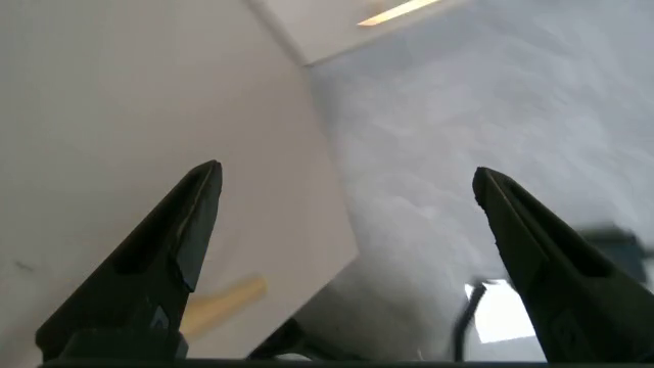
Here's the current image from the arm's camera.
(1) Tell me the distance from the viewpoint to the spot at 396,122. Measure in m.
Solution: 0.676 m
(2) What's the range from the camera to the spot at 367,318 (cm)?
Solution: 71.5 cm
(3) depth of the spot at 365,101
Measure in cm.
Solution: 69.5 cm
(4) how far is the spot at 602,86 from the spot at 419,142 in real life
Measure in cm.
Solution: 32.5 cm
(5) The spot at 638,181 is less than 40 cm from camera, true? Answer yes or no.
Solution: no
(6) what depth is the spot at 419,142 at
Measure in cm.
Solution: 67.0 cm
